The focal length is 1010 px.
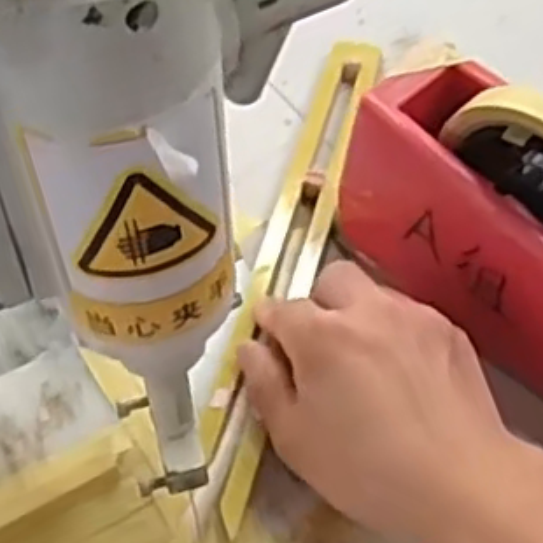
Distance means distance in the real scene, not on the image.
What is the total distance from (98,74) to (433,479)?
21.1 centimetres

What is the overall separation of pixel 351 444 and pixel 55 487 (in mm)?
133

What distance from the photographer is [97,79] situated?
22.4 centimetres

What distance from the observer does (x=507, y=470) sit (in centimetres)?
36.8

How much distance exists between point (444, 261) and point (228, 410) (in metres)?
0.115

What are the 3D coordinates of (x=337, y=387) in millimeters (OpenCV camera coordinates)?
(25, 44, 383)

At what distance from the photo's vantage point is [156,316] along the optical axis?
296 mm

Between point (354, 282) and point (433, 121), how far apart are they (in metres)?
0.081

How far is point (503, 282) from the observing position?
42.5 centimetres

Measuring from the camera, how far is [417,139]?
1.406ft

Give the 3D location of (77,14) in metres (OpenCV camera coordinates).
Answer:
(-0.040, -0.053, 0.207)

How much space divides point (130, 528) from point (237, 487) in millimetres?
47

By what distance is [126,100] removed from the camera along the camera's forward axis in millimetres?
229

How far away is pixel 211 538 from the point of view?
1.357 ft

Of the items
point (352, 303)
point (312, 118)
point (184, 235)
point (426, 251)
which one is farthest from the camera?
point (312, 118)

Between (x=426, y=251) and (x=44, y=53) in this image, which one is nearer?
(x=44, y=53)

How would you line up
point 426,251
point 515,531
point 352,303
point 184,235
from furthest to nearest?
point 426,251, point 352,303, point 515,531, point 184,235

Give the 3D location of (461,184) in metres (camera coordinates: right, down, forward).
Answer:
(0.080, -0.036, 0.420)

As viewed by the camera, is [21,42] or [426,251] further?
[426,251]

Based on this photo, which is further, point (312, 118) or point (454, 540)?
point (312, 118)

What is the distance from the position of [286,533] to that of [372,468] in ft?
0.200

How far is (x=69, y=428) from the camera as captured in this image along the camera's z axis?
0.451 m

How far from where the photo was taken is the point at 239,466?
0.422 meters
